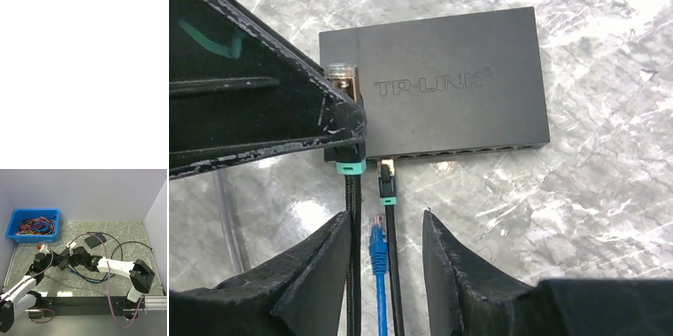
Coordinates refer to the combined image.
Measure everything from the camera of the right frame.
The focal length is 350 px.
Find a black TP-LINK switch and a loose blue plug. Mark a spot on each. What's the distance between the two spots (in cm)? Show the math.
Black TP-LINK switch: pixel (452, 83), depth ≈ 24.7 cm
Loose blue plug: pixel (378, 234), depth ≈ 25.1 cm
Offset in the image plane ≈ 11.9 cm
Depth offset = 25.1 - 24.7 = 0.4 cm
Straight-line distance = √(offset in the image plane² + depth offset²) = √(11.9² + 0.4²) = 11.9 cm
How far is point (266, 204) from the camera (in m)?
0.279
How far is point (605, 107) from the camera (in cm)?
25.8
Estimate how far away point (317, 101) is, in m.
0.119
